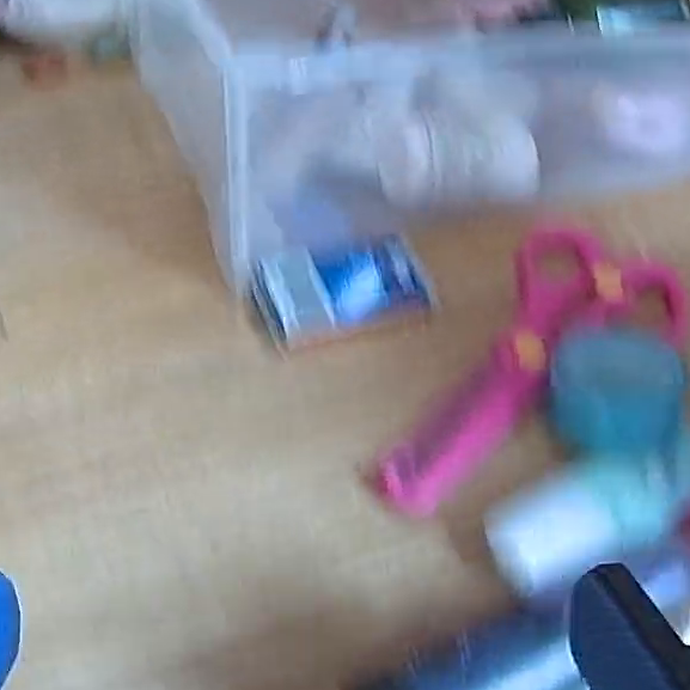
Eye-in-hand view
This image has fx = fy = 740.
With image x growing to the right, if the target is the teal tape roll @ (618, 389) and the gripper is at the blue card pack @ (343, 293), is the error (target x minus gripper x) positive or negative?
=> Positive.
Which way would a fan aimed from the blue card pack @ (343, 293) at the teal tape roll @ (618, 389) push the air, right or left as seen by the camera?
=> Right.
